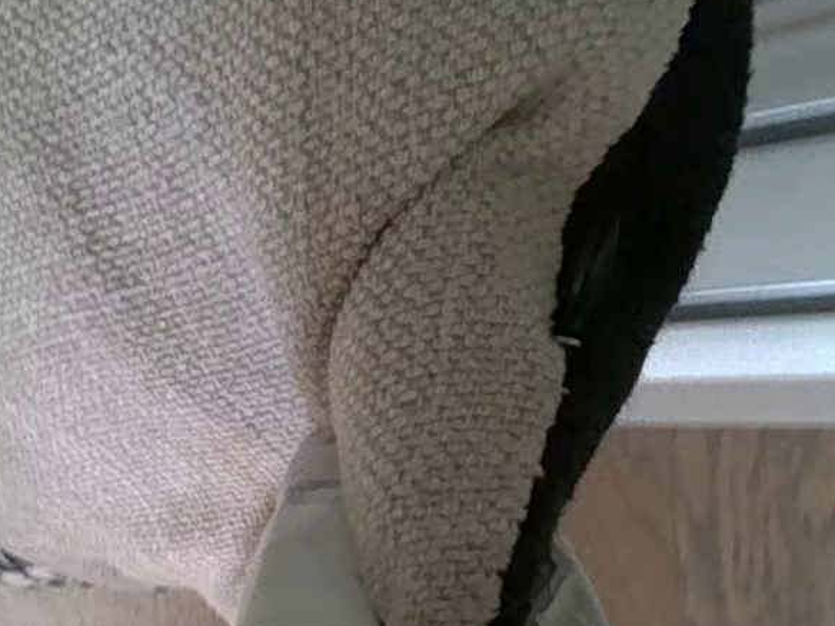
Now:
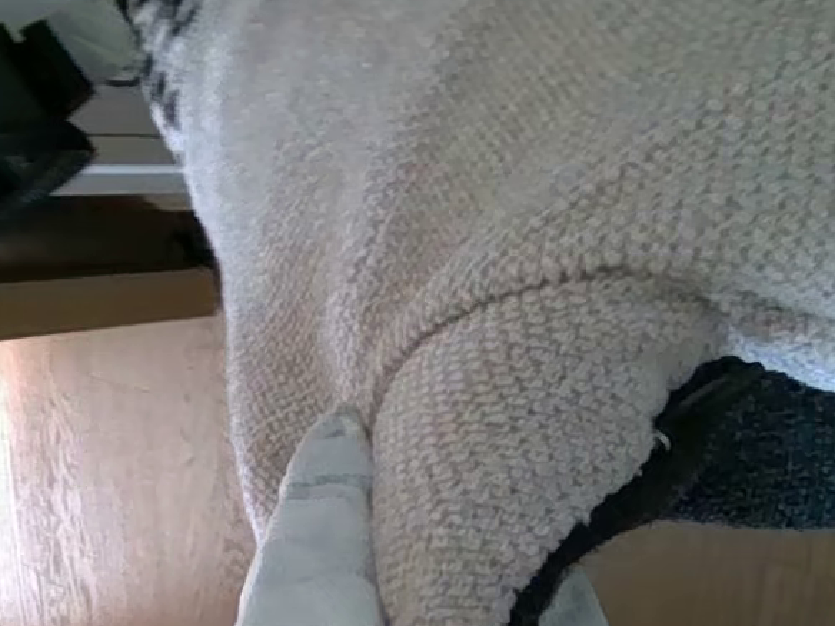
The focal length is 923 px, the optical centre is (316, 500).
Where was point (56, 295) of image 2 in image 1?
out of view
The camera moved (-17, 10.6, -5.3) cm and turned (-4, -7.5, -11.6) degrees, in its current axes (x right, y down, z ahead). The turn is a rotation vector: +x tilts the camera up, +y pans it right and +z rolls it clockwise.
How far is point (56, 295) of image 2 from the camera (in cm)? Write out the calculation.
Match in image 1: out of view, so can't triangulate
Depth ≈ 78.6 cm
